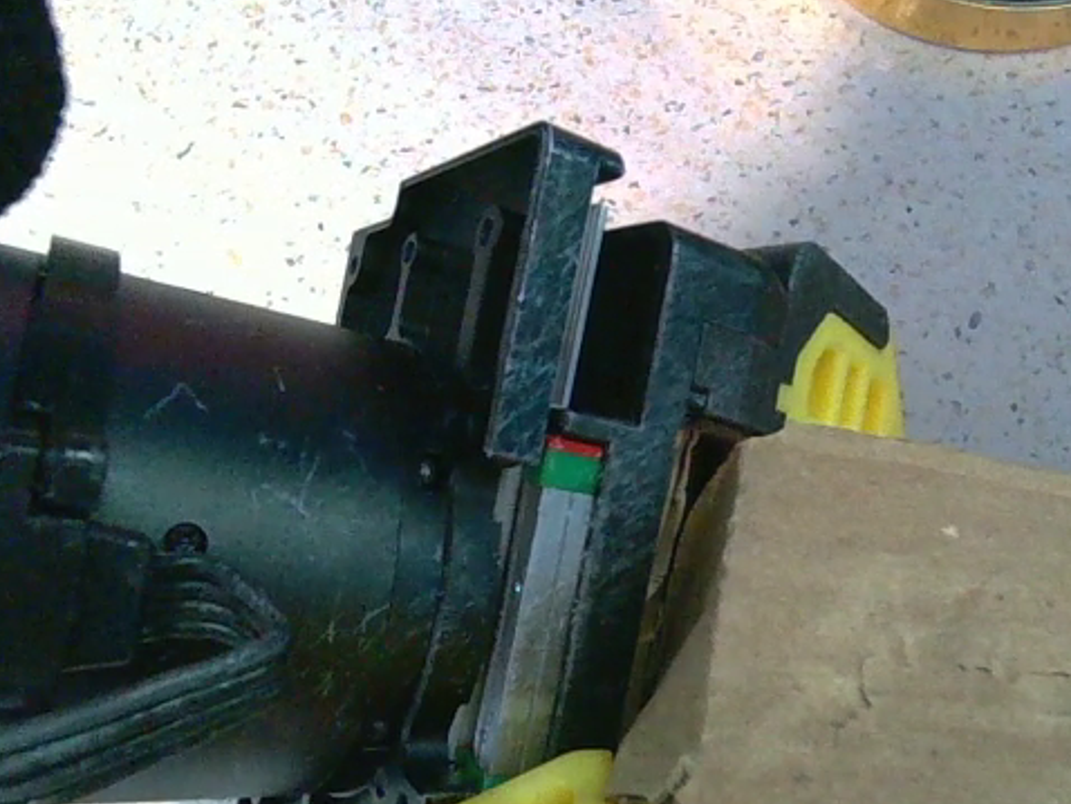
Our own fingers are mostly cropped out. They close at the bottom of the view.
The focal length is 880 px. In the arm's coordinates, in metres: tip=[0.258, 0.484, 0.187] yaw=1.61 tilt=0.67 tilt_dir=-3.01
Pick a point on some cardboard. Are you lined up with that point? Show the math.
Cardboard: at (1011, 677)
Where the gripper would land, going straight down: (655, 708)
Offset right in the picture ≈ 0.036 m
Offset up in the picture ≈ 0.014 m
Picture right, in the arm's axes = (cos(yaw), sin(yaw)) = (cos(1.61), sin(1.61)) = (-0.039, 0.999)
Picture up, in the arm's axes = (-sin(yaw), cos(yaw)) = (-0.999, -0.039)
Move = offset right × picture right + offset up × picture up = 0.036 × (-0.039, 0.999) + 0.014 × (-0.999, -0.039) = (-0.015, 0.035) m
Target = tip + move = (0.258, 0.484) + (-0.015, 0.035) = (0.243, 0.519) m
Length of the move = √((-0.015)² + 0.035²) = 0.038 m
Lined up (within 0.02 m)? 0.038 ≥ 0.02, so no
